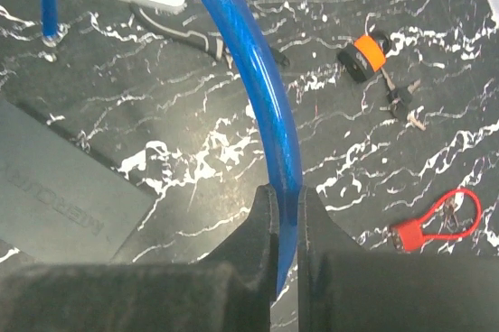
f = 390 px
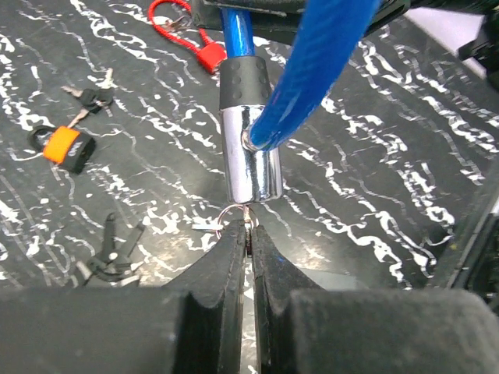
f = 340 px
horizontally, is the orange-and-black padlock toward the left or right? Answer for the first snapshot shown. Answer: Right
